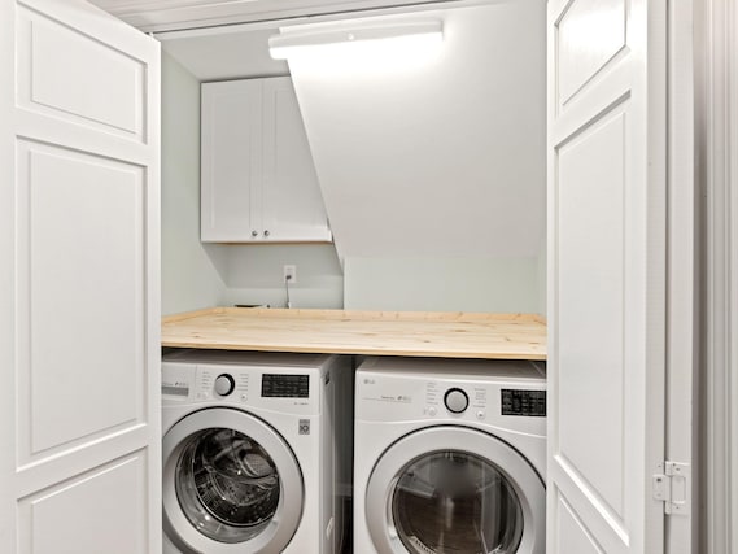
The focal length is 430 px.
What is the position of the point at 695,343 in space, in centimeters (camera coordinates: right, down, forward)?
(58, 12, 78)

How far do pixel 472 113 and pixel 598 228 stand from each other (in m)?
1.24

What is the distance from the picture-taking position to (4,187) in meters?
1.04

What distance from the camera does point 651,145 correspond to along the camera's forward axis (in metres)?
0.72

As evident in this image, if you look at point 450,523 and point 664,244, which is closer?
point 664,244

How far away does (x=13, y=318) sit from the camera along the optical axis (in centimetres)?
107

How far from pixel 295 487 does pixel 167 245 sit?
54.1 inches

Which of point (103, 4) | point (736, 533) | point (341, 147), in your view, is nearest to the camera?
point (736, 533)

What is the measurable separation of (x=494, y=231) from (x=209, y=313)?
170cm

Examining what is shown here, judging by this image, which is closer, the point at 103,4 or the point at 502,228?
the point at 103,4

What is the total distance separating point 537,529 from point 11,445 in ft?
5.15

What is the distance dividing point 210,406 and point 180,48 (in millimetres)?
1748

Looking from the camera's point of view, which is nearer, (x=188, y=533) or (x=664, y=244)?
(x=664, y=244)

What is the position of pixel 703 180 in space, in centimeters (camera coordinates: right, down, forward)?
(58, -17, 77)

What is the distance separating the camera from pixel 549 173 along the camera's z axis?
4.08 ft

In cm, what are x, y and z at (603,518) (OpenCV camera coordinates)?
(48, 49, 89)

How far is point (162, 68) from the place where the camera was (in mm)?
2203

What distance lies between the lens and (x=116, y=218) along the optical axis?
4.41 feet

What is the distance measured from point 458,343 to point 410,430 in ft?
1.33

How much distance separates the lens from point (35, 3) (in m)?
1.10

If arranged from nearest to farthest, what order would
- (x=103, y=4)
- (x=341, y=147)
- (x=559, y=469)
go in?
(x=559, y=469)
(x=103, y=4)
(x=341, y=147)

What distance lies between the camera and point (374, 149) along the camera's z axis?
214 cm

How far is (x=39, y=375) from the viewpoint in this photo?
3.71 feet
